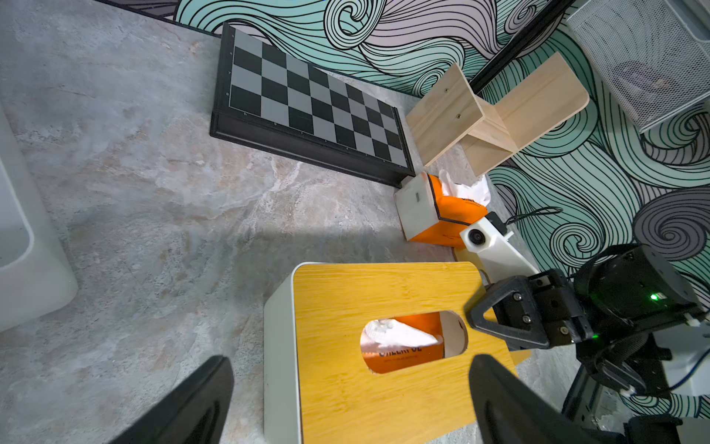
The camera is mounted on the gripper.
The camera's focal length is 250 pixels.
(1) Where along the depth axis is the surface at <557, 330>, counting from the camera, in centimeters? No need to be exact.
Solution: The surface at <557, 330> sits about 24 centimeters away.
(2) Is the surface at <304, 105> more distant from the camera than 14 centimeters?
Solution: Yes
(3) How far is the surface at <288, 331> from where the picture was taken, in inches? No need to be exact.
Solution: It's 7 inches away.
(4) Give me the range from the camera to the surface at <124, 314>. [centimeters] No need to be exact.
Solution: It's about 20 centimeters away.
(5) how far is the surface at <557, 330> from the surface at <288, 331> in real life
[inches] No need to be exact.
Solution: I'd say 10 inches.
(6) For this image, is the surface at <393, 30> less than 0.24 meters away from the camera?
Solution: No
